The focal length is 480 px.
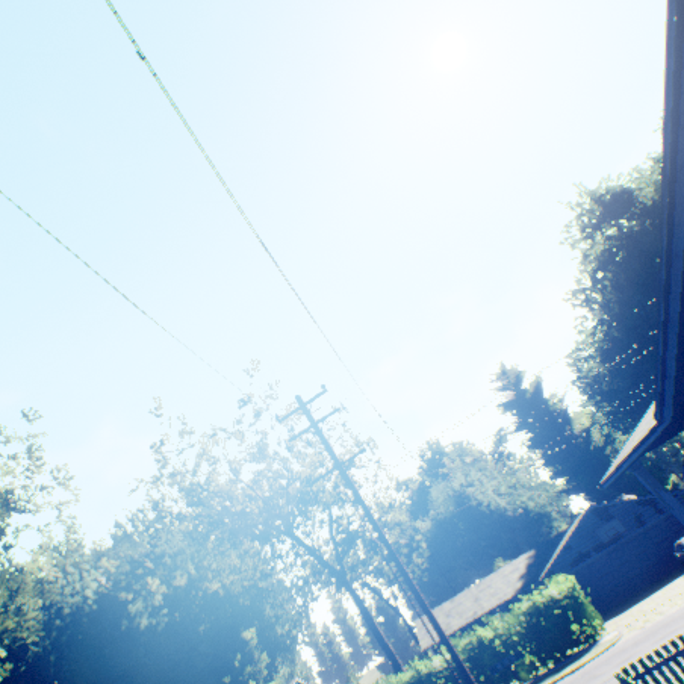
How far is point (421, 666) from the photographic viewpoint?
24.0m

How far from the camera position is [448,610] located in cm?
3989

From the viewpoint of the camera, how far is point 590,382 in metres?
60.1

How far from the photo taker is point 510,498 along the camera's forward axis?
64770 mm

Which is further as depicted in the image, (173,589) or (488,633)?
(173,589)

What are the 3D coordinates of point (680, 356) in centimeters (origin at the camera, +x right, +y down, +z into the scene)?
(425, 25, 664)

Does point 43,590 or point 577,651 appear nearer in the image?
point 43,590

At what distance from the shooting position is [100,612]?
51.6m

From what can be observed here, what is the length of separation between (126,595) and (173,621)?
5923 millimetres

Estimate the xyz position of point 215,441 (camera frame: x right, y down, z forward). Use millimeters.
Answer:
(-10246, 8081, 37218)

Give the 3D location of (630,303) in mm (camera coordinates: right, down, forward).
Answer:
(27283, -3193, 50256)

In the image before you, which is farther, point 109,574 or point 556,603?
point 109,574

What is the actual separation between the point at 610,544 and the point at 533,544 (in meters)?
34.9

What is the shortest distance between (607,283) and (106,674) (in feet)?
240

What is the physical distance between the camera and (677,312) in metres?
6.15

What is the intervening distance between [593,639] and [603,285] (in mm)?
44699

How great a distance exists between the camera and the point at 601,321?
178ft

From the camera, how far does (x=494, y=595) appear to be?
1488 inches

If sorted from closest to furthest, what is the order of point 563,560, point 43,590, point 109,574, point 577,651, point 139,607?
point 43,590
point 577,651
point 563,560
point 139,607
point 109,574

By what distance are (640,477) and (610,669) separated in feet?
36.7

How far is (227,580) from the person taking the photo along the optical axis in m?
54.5

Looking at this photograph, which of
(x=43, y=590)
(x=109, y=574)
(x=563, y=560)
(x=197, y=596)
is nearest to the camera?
(x=43, y=590)

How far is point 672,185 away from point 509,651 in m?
25.6
